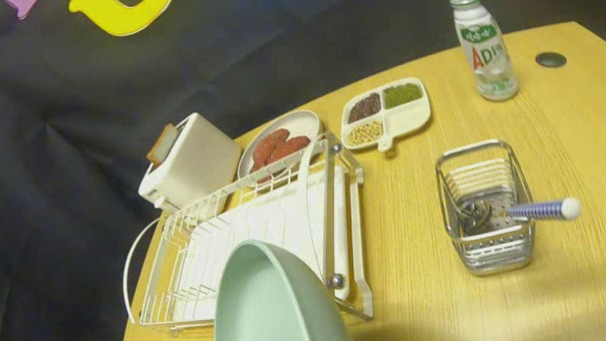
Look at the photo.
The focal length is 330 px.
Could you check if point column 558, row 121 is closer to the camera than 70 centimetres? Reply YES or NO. YES
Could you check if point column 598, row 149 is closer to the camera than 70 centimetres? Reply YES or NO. YES
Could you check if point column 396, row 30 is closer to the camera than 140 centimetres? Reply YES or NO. YES
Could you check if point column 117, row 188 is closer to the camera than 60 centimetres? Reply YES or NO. NO
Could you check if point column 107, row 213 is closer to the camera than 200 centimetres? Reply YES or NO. YES
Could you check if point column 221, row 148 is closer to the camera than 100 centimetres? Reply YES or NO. YES
